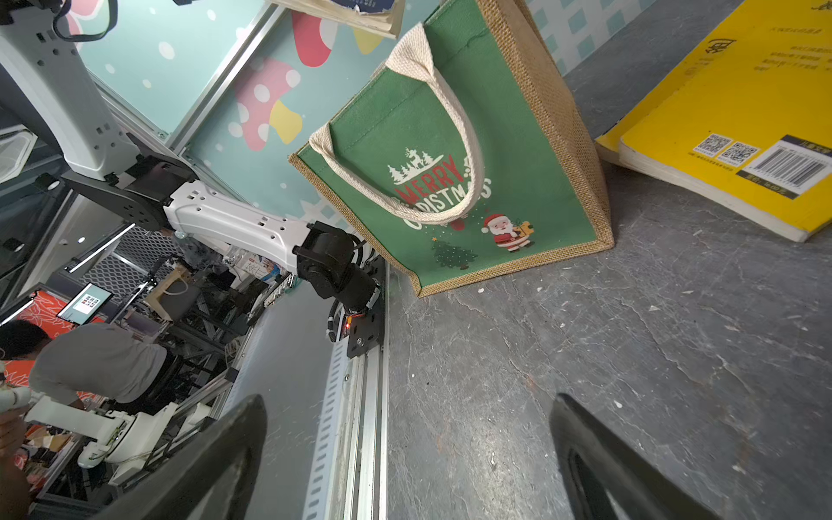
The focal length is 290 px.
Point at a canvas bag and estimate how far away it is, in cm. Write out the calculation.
Location: (455, 163)
Edge pixels: (392, 52), (503, 273)
Size in pixels = √((503 − 392)² + (273 − 52)²) = 247 px
Actual size ≈ 24.3 cm
Distance = focal length × actual size ÷ size in pixels = 290 × 24.3 ÷ 247 = 28.5 cm
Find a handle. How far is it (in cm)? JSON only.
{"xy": [411, 58], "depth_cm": 21.3}
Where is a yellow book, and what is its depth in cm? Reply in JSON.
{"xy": [735, 138], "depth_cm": 22.5}
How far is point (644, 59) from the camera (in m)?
0.413
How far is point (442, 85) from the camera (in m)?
0.215
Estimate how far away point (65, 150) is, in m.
0.340
